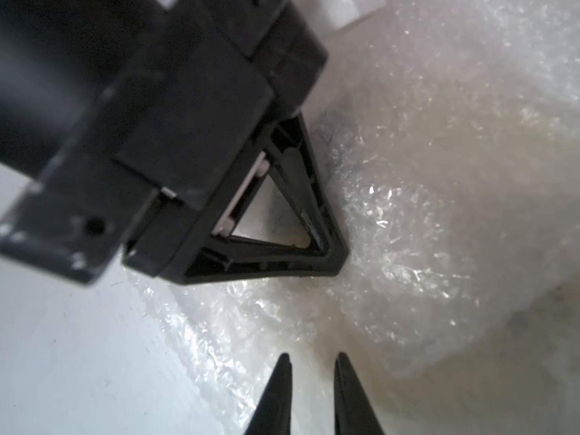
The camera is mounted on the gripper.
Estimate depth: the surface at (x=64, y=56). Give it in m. approximately 0.052 metres
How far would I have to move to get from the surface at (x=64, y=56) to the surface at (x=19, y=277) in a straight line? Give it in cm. approximately 18.0 centimetres
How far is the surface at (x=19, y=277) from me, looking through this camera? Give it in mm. approximately 172 millimetres
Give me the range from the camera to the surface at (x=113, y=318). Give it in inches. approximately 6.3 inches
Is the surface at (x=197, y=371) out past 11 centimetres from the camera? yes
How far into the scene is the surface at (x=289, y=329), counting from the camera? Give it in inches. approximately 5.6 inches
